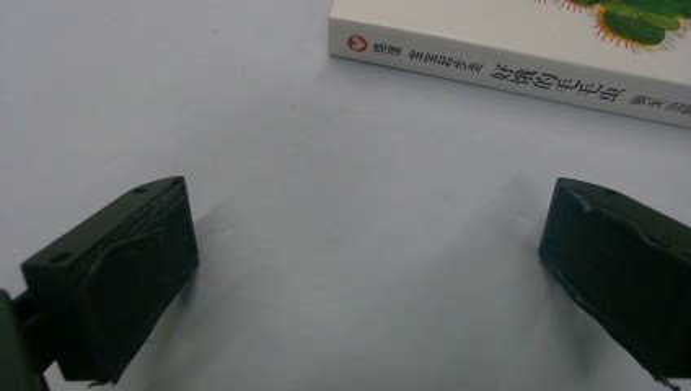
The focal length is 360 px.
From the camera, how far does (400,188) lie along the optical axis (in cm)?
10.7

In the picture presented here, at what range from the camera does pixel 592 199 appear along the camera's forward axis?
0.068m

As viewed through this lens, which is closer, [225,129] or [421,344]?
[421,344]

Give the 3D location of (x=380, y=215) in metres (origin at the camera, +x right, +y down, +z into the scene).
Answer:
(0.010, 0.006, 0.103)

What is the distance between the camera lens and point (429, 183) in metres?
0.107

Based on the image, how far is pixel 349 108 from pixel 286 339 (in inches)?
2.87

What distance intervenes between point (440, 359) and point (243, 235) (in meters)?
0.062

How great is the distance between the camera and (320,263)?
98 millimetres

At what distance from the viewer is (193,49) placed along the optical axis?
4.94 inches

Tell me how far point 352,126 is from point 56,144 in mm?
94

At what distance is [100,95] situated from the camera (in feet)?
0.385

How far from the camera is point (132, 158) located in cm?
10.9

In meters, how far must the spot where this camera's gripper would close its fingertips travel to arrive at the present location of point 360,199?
0.009

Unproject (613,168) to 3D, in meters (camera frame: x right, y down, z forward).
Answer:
(0.084, -0.009, 0.110)

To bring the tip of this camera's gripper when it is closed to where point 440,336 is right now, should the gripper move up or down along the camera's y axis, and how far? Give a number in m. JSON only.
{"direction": "down", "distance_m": 0.034}

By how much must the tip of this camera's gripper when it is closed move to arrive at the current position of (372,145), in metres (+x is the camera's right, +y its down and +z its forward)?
(-0.001, -0.018, 0.000)

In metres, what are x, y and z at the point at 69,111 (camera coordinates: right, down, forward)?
(-0.091, -0.028, 0.115)

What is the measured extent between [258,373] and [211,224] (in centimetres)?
4.2

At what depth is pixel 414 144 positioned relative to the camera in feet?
0.369

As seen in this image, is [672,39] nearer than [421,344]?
No

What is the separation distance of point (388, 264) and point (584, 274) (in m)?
0.045

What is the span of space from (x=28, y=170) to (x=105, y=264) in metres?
0.079

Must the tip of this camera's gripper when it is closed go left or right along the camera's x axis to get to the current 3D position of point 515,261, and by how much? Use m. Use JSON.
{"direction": "right", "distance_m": 0.038}

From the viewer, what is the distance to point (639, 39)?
110 millimetres

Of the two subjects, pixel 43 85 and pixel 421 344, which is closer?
pixel 421 344
